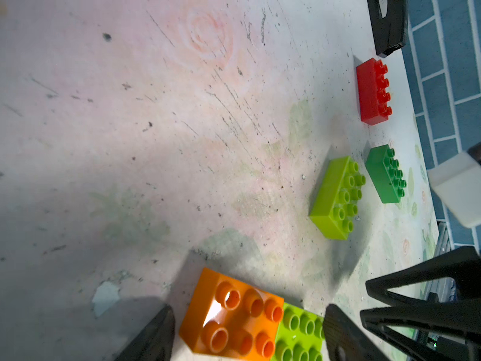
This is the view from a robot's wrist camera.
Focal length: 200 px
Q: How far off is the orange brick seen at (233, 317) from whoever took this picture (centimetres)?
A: The camera is 10 cm from the orange brick seen at (233, 317).
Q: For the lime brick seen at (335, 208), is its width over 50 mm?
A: nope
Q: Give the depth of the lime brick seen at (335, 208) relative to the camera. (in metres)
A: Around 0.16 m.
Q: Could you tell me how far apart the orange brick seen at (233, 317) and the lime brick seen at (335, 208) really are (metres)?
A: That's roughly 0.11 m.
